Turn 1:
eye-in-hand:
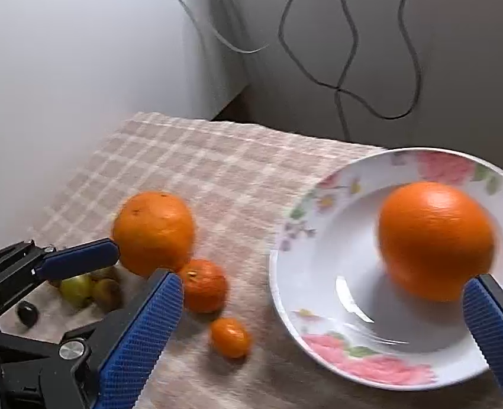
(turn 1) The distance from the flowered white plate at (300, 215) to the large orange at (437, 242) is 10.5 centimetres.
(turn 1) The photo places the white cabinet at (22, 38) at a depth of 39.3 centimetres.
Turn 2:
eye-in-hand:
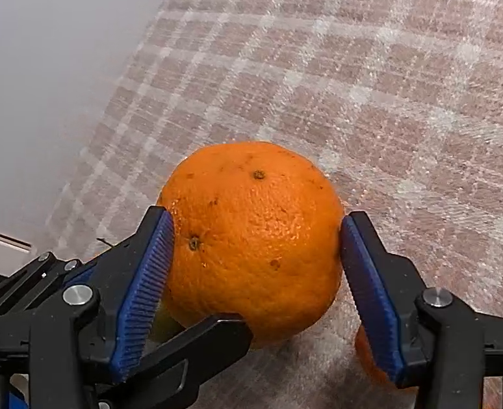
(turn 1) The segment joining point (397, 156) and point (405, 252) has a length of 10.0 centimetres.
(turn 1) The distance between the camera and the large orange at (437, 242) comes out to 17.0 centimetres.
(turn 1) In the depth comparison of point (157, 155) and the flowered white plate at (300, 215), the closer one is the flowered white plate at (300, 215).
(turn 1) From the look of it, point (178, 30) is 59.4 centimetres from the camera.
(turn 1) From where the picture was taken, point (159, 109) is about 61.4 centimetres away.
